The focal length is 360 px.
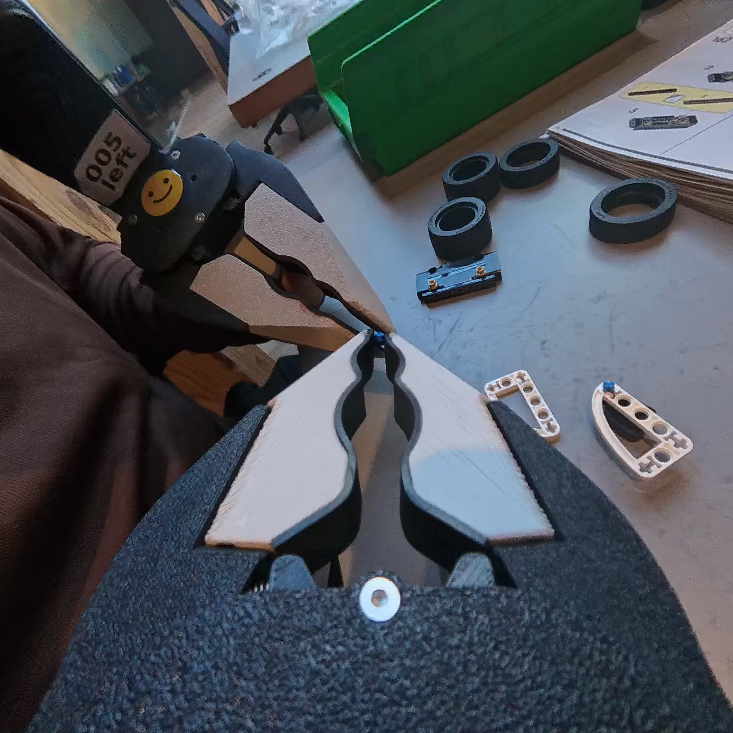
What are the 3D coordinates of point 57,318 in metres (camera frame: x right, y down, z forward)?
(-0.209, -0.033, 0.254)

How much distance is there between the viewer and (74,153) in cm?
15.8

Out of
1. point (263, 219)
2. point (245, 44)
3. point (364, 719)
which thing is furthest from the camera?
point (245, 44)

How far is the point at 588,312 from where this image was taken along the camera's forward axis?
0.621 feet

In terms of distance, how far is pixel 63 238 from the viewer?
346 mm

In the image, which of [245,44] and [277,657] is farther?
[245,44]

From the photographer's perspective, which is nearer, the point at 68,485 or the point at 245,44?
the point at 68,485

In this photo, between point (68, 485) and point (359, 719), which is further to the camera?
point (68, 485)

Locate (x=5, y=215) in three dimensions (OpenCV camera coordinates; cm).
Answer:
(-28.1, -11.8, 29.6)

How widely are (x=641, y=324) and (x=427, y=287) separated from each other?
0.409ft

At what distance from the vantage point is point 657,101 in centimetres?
24.3

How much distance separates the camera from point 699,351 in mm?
154

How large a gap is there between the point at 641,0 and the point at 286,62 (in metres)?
0.435

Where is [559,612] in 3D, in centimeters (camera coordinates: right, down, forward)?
(2.8, 3.5, 4.9)

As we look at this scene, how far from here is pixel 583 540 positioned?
0.202ft

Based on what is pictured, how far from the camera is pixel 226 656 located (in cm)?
4.6

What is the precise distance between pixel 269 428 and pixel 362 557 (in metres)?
0.114

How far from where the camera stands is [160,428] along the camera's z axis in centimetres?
26.4

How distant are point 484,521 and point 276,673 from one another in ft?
0.133

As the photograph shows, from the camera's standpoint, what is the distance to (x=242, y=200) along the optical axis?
0.597ft

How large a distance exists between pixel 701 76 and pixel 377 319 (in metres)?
0.303

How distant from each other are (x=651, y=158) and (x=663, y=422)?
0.571 feet

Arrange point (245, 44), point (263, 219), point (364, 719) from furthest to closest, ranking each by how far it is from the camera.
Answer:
point (245, 44)
point (263, 219)
point (364, 719)
